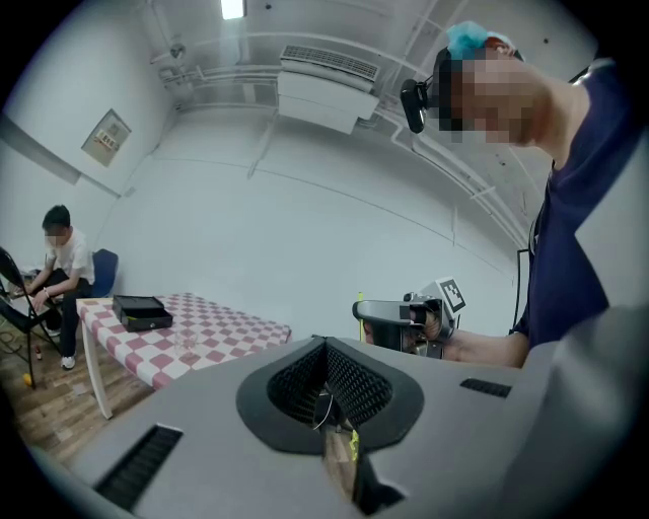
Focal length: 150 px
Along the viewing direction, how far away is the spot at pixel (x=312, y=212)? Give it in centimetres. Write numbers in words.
one hundred forty-one centimetres
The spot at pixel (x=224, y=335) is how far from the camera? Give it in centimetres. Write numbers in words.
seventy-one centimetres
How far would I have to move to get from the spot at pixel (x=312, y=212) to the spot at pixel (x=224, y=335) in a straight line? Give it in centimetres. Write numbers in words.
one hundred twenty centimetres
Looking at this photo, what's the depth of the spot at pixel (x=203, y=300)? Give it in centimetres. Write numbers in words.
one hundred eleven centimetres
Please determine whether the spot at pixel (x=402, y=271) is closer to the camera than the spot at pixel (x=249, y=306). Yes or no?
no
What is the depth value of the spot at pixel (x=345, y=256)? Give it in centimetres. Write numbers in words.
one hundred forty centimetres
